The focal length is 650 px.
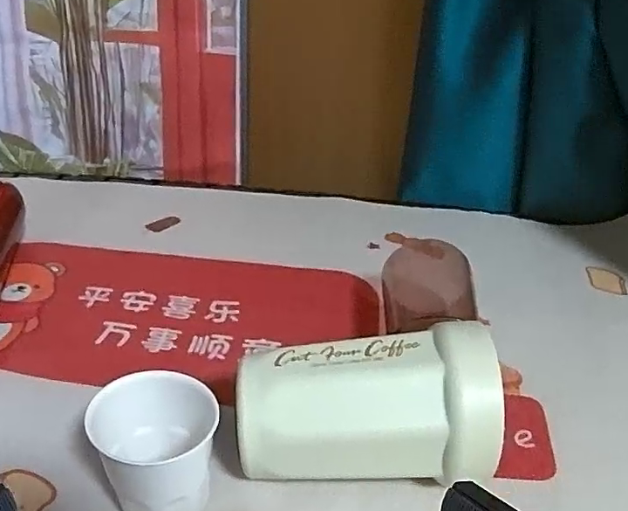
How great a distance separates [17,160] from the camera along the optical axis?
2.902 feet

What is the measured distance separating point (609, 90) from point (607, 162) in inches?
3.45

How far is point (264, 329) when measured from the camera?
0.472 metres

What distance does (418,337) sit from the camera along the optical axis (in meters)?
0.339

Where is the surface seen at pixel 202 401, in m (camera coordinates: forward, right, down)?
(0.316, -0.055, 0.072)

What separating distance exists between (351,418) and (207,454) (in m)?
0.073

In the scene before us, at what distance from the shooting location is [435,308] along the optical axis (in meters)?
0.421

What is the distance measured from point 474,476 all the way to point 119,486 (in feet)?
0.587

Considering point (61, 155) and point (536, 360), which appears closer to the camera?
point (536, 360)

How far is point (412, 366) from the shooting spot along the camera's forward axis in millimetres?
321

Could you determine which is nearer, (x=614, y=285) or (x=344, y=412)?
(x=344, y=412)

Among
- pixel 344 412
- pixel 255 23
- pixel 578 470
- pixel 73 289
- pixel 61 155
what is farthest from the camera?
pixel 61 155

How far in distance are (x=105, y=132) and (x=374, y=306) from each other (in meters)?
0.539

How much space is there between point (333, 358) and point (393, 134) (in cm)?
42.5

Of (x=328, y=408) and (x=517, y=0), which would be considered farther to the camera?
(x=517, y=0)

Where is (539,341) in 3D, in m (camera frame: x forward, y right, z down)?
(0.480, 0.175, 0.063)

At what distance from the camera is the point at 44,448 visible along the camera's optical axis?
1.157 feet

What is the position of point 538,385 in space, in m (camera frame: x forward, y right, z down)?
(0.435, 0.160, 0.088)

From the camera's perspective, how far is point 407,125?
663mm

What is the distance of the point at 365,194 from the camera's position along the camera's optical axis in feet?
2.508

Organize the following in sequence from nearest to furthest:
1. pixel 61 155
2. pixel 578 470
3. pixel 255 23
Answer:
pixel 578 470, pixel 255 23, pixel 61 155

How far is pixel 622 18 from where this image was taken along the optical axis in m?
0.477

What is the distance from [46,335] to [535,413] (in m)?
0.351
